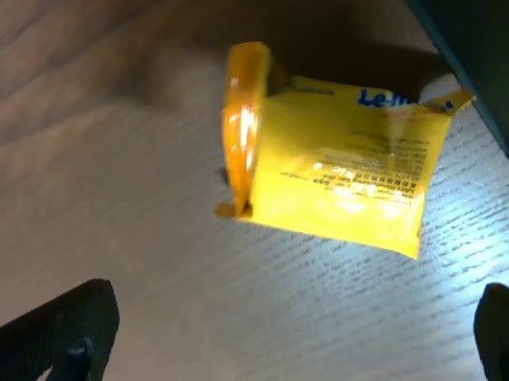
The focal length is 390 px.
> What about the yellow packet seen at [331, 144], within 3.1 cm of the jaw tips?
No
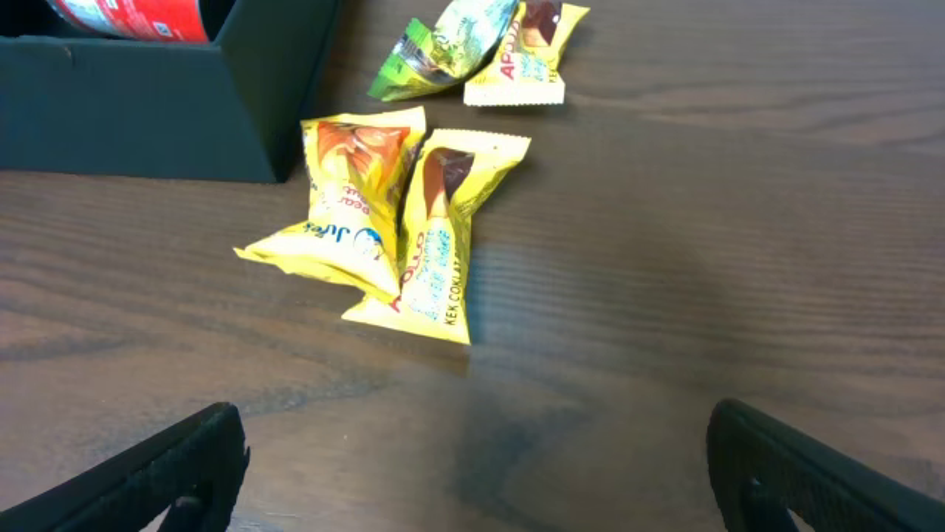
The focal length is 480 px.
> What about the yellow packet seen at [467, 157], within 8 cm of the jaw tips?
No
